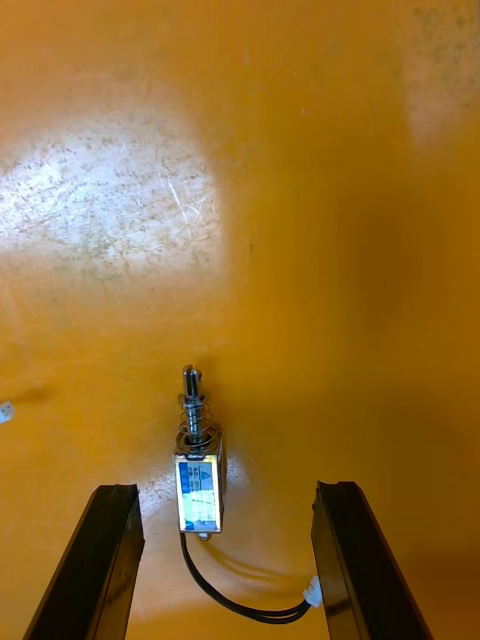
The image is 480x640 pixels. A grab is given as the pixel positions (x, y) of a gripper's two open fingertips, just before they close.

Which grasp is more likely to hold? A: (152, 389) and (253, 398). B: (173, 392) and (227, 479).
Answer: A

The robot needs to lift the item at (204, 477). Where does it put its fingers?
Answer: [[146, 438], [256, 436]]

